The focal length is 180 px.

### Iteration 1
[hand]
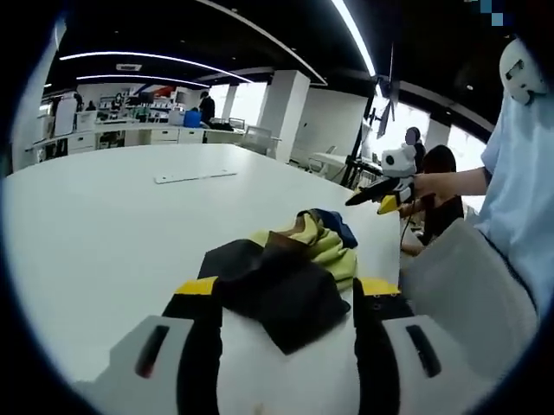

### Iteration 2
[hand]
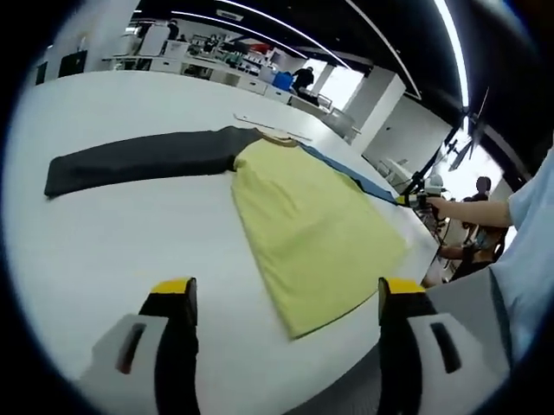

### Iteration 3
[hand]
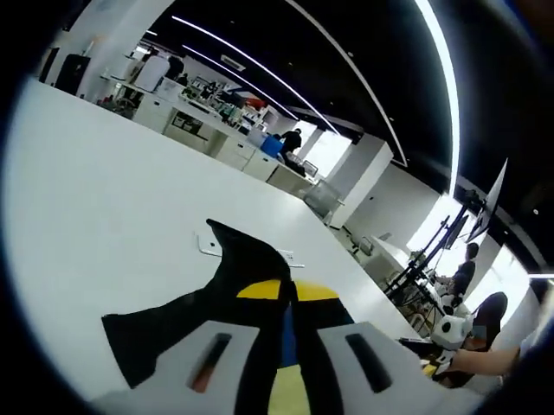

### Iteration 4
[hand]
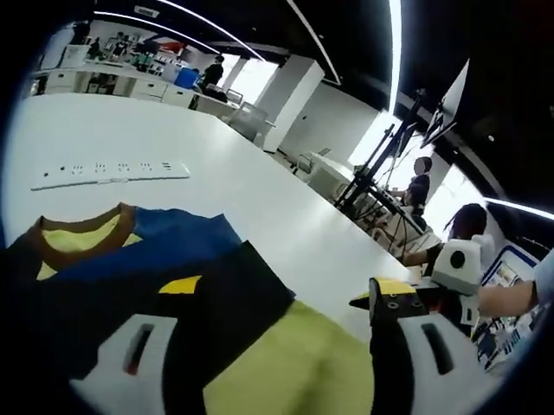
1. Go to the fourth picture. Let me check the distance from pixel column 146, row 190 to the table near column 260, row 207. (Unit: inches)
The vector from pixel column 146, row 190 to the table near column 260, row 207 has a length of 7.8 inches.
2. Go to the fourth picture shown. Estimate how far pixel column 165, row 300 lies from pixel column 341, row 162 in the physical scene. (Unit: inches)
Measured in 3D, the distance from pixel column 341, row 162 to pixel column 165, row 300 is 188.9 inches.
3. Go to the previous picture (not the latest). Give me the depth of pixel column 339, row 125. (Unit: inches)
Pixel column 339, row 125 sits 200.1 inches from the camera.
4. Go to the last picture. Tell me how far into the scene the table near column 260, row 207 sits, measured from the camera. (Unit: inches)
The table near column 260, row 207 lies at roughly 13.0 inches from the camera.
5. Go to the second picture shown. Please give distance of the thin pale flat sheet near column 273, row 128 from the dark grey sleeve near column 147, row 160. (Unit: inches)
The distance separating the thin pale flat sheet near column 273, row 128 and the dark grey sleeve near column 147, row 160 is roughly 16.0 inches.
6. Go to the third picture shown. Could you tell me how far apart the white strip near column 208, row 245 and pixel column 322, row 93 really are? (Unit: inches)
A string stretched from the white strip near column 208, row 245 to pixel column 322, row 93 would measure 187.3 inches.
